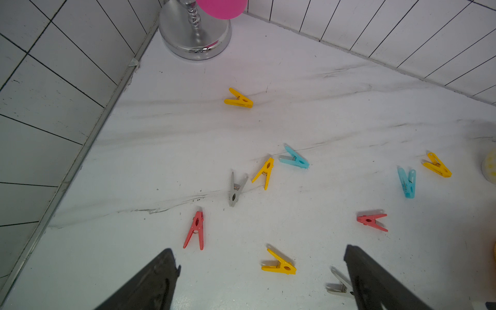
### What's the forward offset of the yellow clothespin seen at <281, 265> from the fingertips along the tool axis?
0.12m

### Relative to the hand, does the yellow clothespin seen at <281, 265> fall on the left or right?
Right

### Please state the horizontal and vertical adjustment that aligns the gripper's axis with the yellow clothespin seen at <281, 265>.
0.04m to the right, 0.19m down

